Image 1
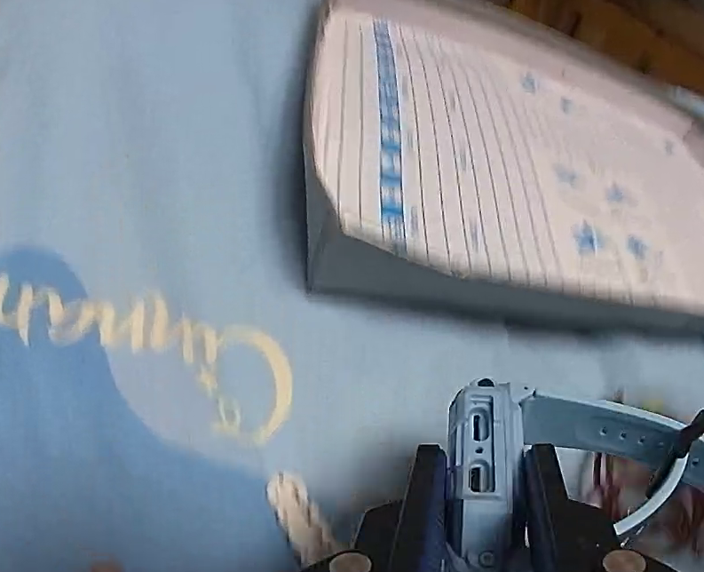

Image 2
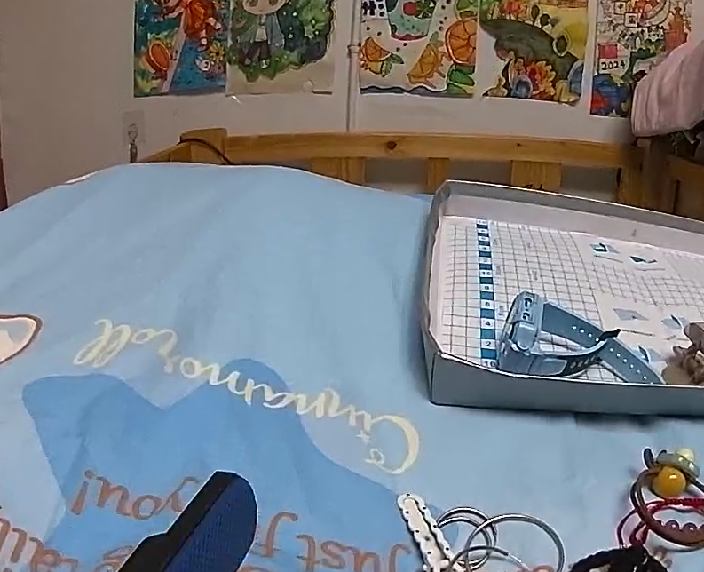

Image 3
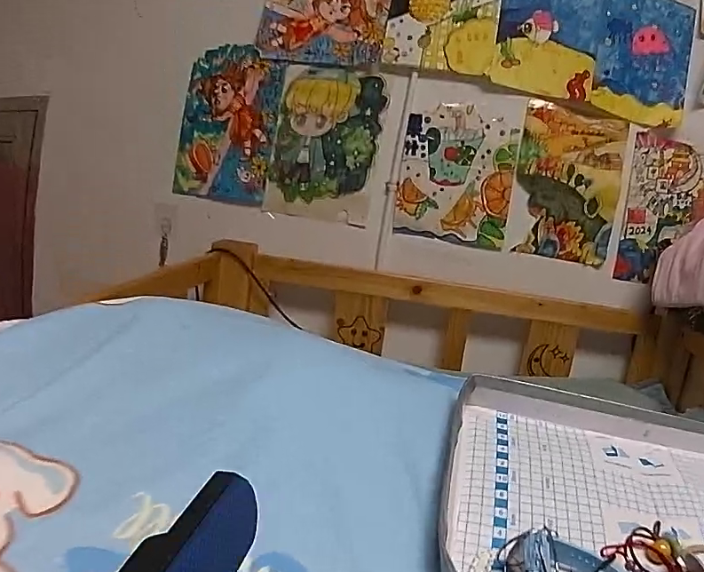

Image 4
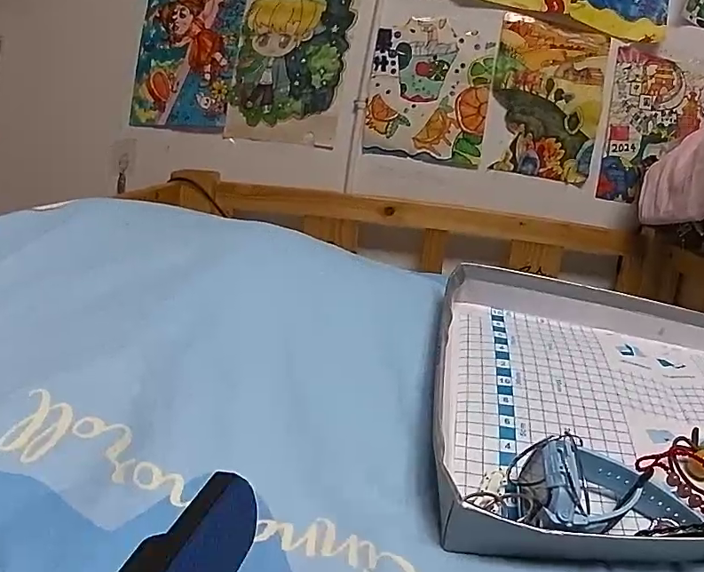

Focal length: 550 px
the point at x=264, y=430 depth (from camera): 256 mm
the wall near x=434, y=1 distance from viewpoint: 1076 mm
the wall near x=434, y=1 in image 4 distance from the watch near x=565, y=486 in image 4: 1116 mm
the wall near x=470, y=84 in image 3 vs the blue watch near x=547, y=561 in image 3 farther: the wall
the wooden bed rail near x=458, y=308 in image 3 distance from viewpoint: 1227 mm
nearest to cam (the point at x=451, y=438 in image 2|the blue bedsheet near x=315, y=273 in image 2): the point at x=451, y=438 in image 2
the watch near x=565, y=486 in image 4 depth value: 221 mm
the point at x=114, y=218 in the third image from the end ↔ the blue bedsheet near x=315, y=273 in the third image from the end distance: 172 mm
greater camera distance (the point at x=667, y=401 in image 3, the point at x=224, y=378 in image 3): the point at x=667, y=401 in image 3
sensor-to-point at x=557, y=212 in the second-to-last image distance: 1208 mm
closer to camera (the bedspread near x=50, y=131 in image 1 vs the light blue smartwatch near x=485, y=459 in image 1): the light blue smartwatch
